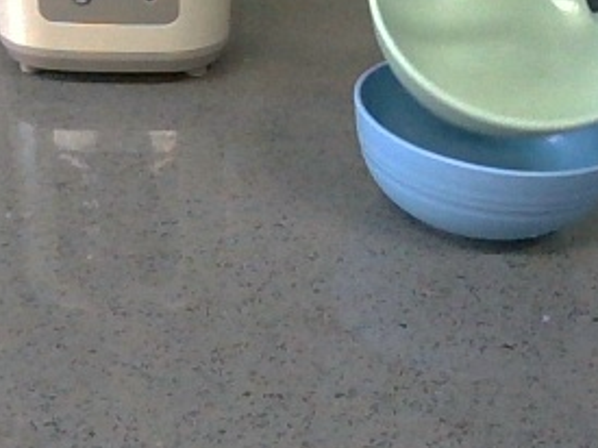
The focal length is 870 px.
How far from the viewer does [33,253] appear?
1.270ft

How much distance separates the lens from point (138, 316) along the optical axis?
0.356 meters

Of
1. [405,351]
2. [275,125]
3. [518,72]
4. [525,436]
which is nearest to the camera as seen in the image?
[525,436]

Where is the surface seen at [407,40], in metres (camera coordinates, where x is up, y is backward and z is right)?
(0.090, -0.431, 0.052)

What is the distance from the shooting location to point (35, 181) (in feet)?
1.452

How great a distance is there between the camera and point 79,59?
1.749 ft

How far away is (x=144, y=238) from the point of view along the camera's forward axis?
0.405m

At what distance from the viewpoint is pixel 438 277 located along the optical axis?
39.8 centimetres

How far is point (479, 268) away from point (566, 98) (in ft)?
0.300

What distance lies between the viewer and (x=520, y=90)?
16.99 inches

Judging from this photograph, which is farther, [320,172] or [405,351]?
[320,172]

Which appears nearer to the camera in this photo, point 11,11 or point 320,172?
point 320,172

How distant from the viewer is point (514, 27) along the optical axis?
444 mm

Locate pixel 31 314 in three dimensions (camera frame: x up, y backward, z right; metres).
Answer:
(-0.037, -0.351, -0.111)

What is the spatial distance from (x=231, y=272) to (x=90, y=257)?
65 mm

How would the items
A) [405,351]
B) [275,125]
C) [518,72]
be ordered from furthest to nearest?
1. [275,125]
2. [518,72]
3. [405,351]

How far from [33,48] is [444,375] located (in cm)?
33.2

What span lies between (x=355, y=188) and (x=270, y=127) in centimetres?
8.1

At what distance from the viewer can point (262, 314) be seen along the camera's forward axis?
364mm

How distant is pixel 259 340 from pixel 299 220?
93 mm

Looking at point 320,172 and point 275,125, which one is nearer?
point 320,172

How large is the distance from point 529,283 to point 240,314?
134 millimetres

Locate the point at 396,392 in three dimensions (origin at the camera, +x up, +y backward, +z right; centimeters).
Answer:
(-6.4, -33.2, 3.6)
